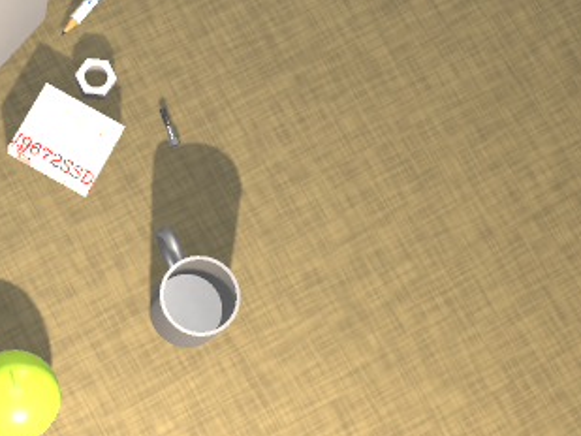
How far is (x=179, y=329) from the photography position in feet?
3.987

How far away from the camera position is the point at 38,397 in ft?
3.897

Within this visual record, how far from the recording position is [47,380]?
3.934 ft

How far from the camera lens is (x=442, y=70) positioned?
1.396 meters

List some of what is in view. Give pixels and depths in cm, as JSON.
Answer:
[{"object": "nut", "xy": [102, 70], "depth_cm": 131.7}, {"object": "mug", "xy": [190, 295], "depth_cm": 129.6}, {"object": "box", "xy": [64, 140], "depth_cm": 127.8}]
